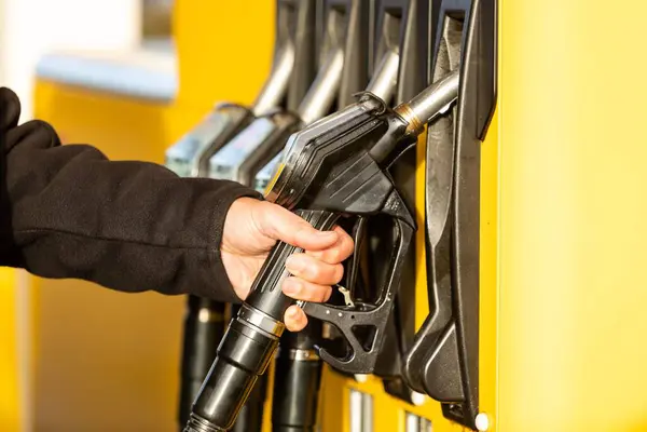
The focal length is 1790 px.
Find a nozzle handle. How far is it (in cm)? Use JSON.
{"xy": [278, 272], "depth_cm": 163.4}
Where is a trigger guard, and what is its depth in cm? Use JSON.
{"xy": [346, 326], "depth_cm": 164.6}
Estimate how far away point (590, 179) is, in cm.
158.0
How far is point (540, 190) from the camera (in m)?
1.580
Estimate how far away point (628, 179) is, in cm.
159.0
